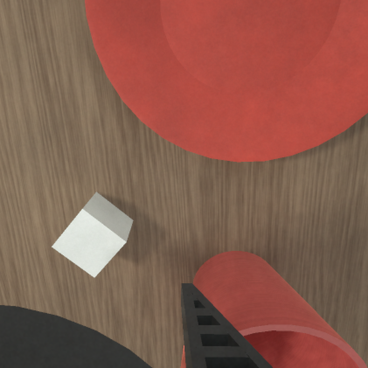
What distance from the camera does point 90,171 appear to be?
18.4 centimetres

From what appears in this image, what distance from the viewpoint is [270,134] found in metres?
0.166

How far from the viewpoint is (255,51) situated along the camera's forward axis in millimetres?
165

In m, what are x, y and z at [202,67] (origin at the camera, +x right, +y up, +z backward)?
(0.010, 0.066, -0.166)

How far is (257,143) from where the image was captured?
16.6cm

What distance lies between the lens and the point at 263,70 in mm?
168

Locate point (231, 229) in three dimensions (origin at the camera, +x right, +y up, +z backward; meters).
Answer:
(0.031, -0.031, -0.199)

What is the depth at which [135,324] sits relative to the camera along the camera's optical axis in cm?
21.8

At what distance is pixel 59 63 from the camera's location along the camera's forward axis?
16.5cm

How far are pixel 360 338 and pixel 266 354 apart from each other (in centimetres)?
8.6

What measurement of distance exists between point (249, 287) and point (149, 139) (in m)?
0.102

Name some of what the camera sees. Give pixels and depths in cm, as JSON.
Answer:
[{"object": "plate", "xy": [255, 52], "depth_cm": 16.5}, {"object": "block", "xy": [94, 235], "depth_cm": 16.3}, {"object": "cup", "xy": [280, 310], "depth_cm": 13.2}]

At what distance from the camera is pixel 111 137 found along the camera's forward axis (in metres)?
0.179

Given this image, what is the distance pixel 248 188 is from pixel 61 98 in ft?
0.426
